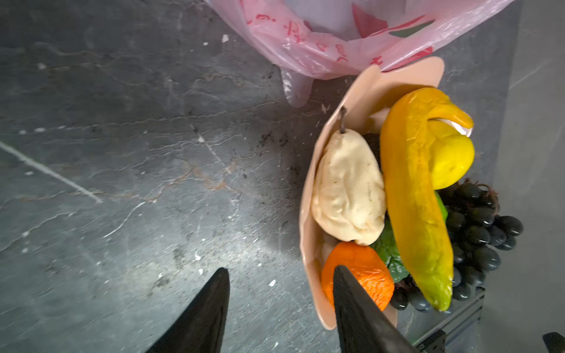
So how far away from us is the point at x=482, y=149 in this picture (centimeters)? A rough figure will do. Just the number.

42

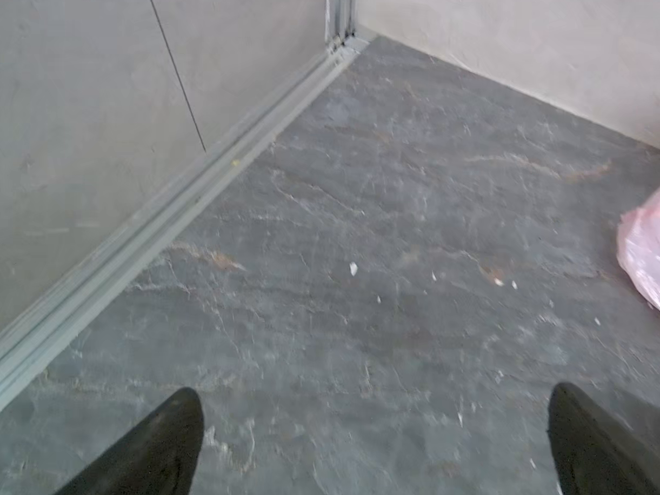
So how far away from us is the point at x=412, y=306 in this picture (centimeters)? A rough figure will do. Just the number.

31

